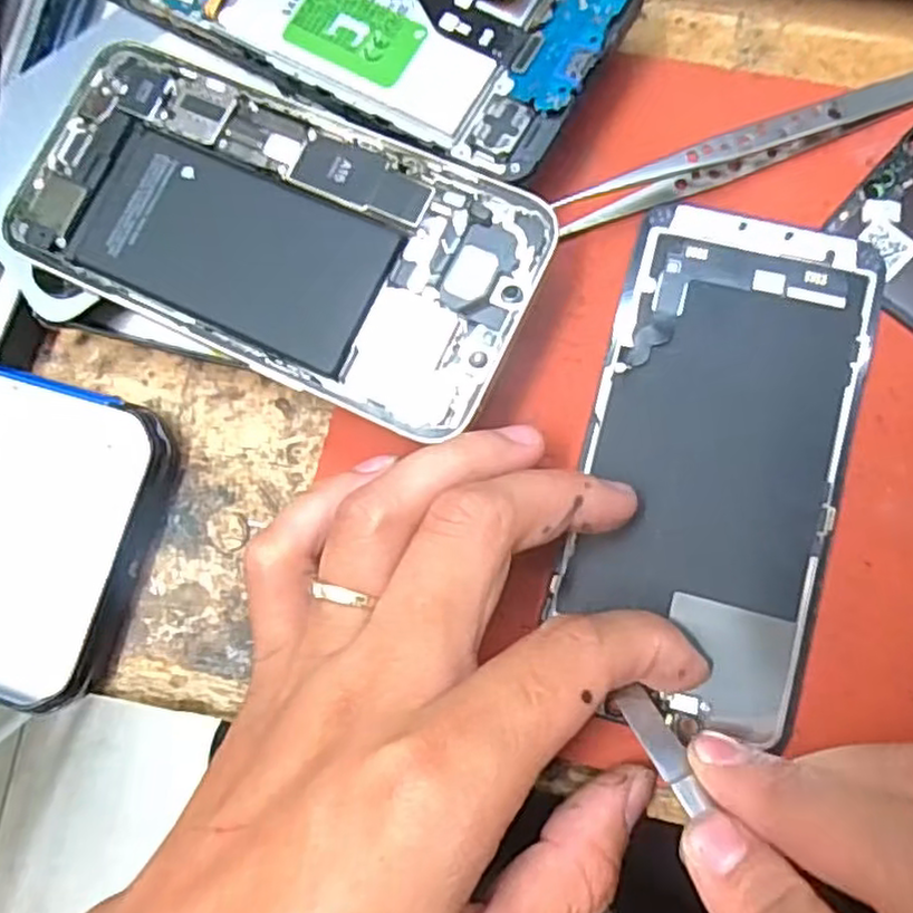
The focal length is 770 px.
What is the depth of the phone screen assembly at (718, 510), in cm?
20.5
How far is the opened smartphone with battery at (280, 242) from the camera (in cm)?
20.3
